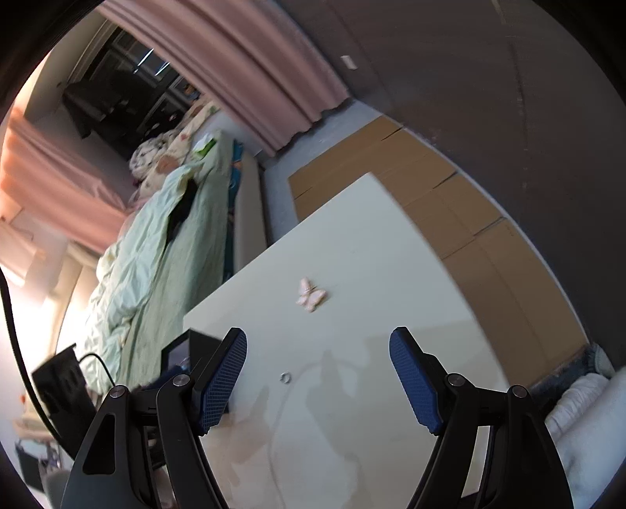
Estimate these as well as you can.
Operator: From the camera's point of view, which is nearer: the point at (x=315, y=130) or the point at (x=193, y=102)? Answer in JSON.
Robot: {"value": "point at (x=315, y=130)"}
Operator: How much farther than the point at (x=206, y=261) is the point at (x=126, y=178) from the camera in millimetres? Answer in JSON.
Robot: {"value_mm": 1101}
Operator: quick q: the point at (x=388, y=180) farther from cam than the point at (x=469, y=338)? Answer in JSON.
Robot: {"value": true}
Operator: Tell me the distance from the viewpoint to the point at (x=366, y=267). Give it in millimetres. Answer in JSON.
Robot: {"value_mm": 243}
